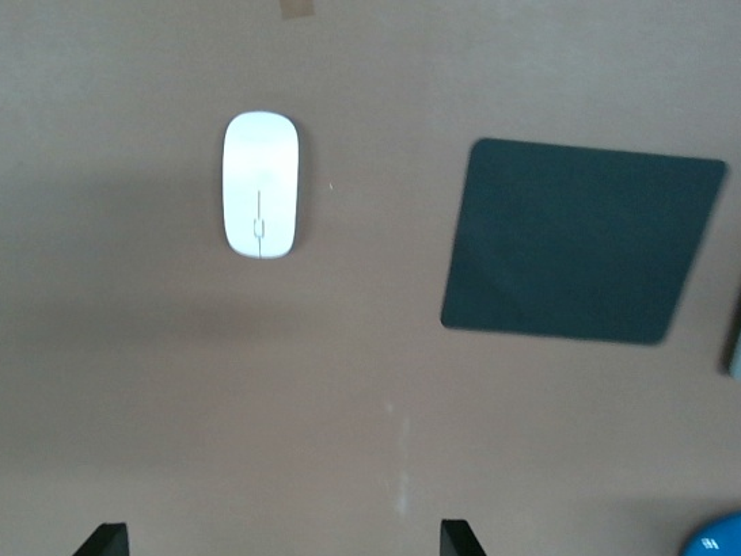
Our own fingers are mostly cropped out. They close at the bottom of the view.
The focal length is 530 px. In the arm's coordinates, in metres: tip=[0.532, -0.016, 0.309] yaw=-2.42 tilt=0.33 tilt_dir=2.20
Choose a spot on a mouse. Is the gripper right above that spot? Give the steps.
Mouse: pixel (259, 145)
Where the gripper would land: (318, 255)
Gap right in the picture ≈ -0.042 m
Gap up in the picture ≈ 0.090 m
Picture right, in the arm's axes = (cos(yaw), sin(yaw)) = (cos(-2.42), sin(-2.42)) = (-0.751, -0.661)
Picture up, in the arm's axes = (-sin(yaw), cos(yaw)) = (0.661, -0.751)
Move = gap right × picture right + gap up × picture up = -0.042 × (-0.751, -0.661) + 0.090 × (0.661, -0.751) = (0.091, -0.040) m
New position = tip + move = (0.532, -0.016) + (0.091, -0.040) = (0.623, -0.056) m
Distance to move = √(0.091² + (-0.040)²) = 0.099 m
Lined up (within 0.02 m)? 0.099 ≥ 0.02, so no
